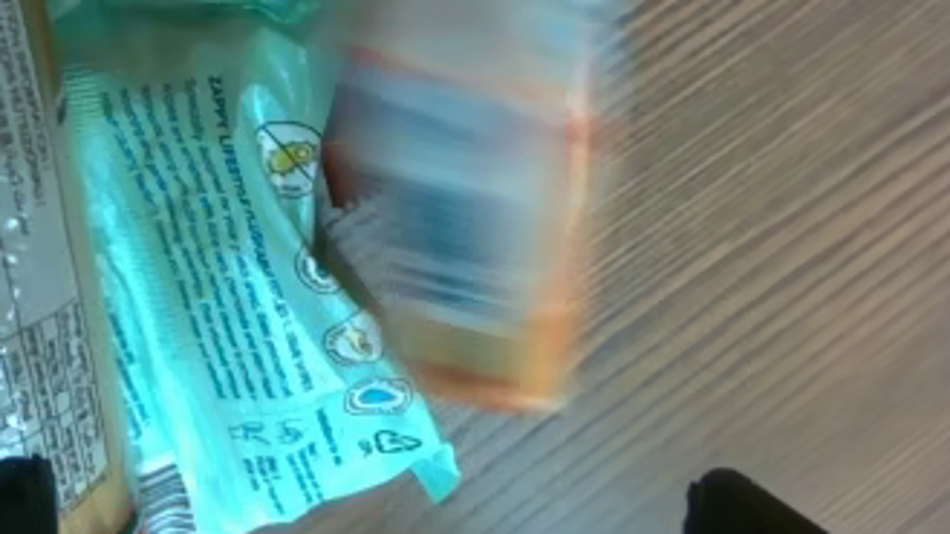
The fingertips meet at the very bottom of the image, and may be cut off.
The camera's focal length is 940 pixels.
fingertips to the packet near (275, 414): 2.6 in
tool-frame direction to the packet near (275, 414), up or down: down
